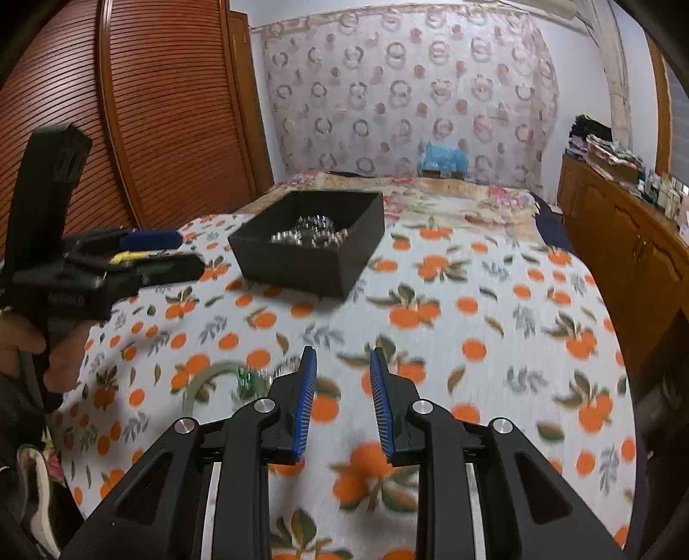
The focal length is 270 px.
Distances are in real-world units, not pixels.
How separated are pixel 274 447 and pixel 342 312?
0.17m

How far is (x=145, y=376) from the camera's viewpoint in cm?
19.4

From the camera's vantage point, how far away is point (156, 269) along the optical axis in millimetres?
121

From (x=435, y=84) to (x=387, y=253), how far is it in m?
1.95

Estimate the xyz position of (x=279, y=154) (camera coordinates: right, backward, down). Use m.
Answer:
(-0.584, -2.171, -1.262)

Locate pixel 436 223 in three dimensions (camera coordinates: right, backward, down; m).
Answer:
(0.351, -0.940, -0.254)

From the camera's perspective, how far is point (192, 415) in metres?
0.17

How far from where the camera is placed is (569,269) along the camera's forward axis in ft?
0.76

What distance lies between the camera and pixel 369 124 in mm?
1780

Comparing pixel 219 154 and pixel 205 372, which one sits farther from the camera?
pixel 219 154

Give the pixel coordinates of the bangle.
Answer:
[203, 379]

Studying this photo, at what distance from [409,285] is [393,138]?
198.0 cm

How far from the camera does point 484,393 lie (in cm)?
15.6

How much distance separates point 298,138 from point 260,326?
7.443 ft

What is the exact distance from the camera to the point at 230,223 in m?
0.42

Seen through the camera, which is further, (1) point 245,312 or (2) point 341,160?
(2) point 341,160

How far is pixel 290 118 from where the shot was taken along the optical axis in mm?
1911

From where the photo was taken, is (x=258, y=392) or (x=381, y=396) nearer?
(x=381, y=396)
